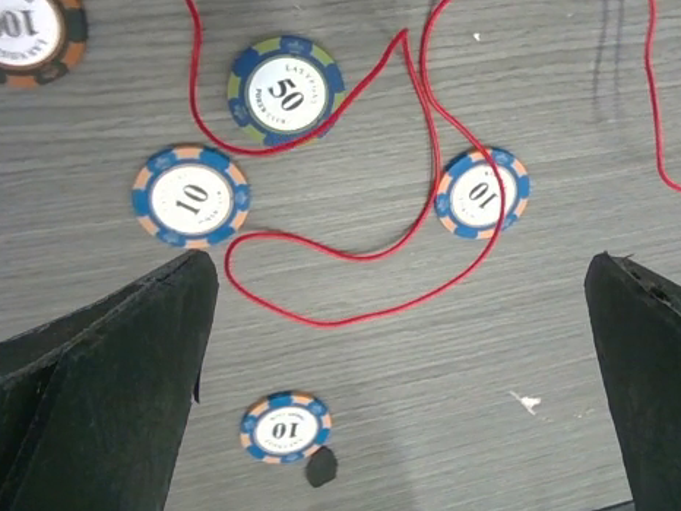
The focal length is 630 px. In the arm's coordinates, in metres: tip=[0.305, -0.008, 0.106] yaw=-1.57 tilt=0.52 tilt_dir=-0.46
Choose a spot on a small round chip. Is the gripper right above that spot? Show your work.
Small round chip: pixel (6, 9)
Where the gripper would land: (349, 135)
Offset right in the picture ≈ -0.101 m
Offset up in the picture ≈ 0.050 m
Picture right, in the arm's axes = (cos(yaw), sin(yaw)) = (cos(-1.57), sin(-1.57)) = (0.001, -1.000)
Picture up, in the arm's axes = (-sin(yaw), cos(yaw)) = (1.000, 0.001)
Move = offset right * picture right + offset up * picture up = -0.101 * (0.001, -1.000) + 0.050 * (1.000, 0.001) = (0.050, 0.101) m
New position = tip + move = (0.305, -0.008) + (0.050, 0.101) = (0.355, 0.093) m
Distance to move = sqrt(0.050^2 + 0.101^2) = 0.113 m
Lined up (within 0.02 m)? 0.113 >= 0.02, so no
